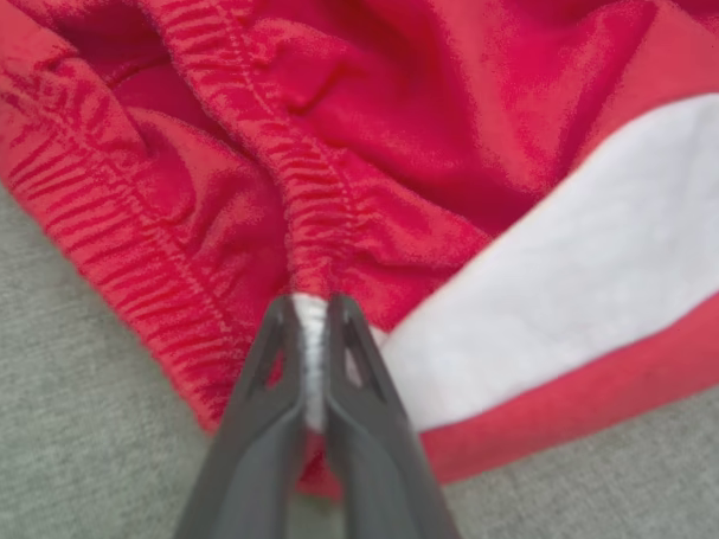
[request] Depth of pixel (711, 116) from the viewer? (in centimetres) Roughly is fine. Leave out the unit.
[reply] 11
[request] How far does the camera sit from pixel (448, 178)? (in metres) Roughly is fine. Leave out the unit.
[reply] 0.12
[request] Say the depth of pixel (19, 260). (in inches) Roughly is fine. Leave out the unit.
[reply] 5
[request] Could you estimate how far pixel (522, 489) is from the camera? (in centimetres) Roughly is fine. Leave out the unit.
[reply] 11
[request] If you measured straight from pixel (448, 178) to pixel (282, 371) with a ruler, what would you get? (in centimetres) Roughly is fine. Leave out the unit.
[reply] 5
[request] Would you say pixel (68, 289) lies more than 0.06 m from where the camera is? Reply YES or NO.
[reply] YES.
